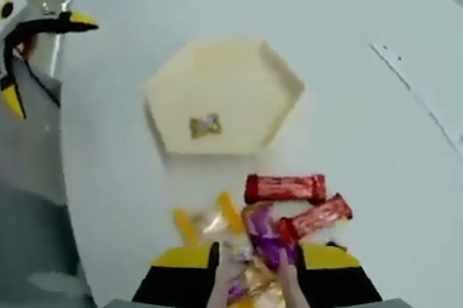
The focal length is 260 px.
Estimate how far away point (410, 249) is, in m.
0.267
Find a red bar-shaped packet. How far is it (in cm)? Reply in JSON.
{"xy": [309, 189], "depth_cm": 29.8}
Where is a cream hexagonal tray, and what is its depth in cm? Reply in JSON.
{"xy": [236, 80], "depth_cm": 38.4}
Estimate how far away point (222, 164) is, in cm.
32.2
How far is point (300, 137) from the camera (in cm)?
34.5
